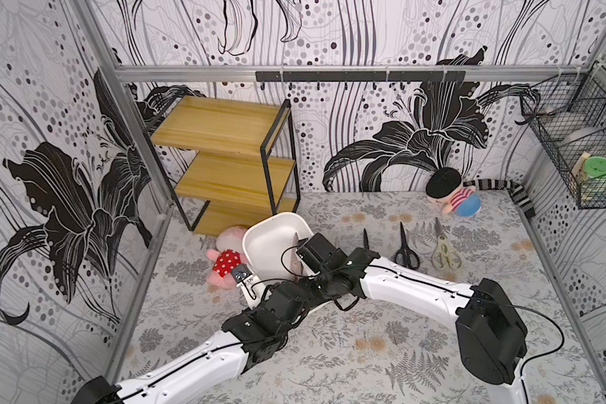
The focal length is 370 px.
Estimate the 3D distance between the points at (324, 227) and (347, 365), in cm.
43.2
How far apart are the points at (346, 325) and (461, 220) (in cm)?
50.7
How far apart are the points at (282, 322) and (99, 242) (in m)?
0.559
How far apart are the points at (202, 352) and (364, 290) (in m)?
0.274
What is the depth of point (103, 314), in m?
0.932
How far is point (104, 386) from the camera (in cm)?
44.2
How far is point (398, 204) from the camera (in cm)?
121.7
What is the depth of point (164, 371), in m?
0.488
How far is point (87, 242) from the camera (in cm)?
86.7
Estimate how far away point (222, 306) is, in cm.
98.7
